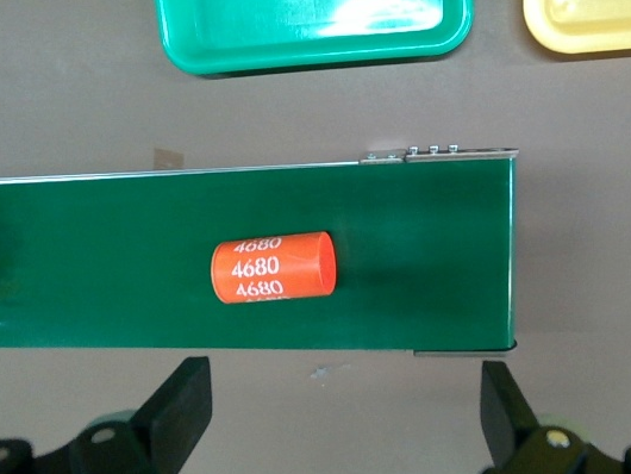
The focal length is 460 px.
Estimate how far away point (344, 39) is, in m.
0.378
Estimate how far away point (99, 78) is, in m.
0.416
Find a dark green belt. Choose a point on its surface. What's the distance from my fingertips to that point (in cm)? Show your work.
Where the fingertips would meet: at (350, 372), depth ≈ 16.4 cm
Dark green belt: at (117, 262), depth ≈ 37.5 cm
Forward = object depth - fingertip depth = 37.5 - 16.4 = 21.1 cm
Right of the fingertips ≈ -20.5 cm
Down from the fingertips ≈ -1.2 cm
Total distance = √(forward² + right² + down²) = √(21.1² + (-20.5)² + (-1.2)²) = 29.4 cm
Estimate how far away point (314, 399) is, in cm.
46.9
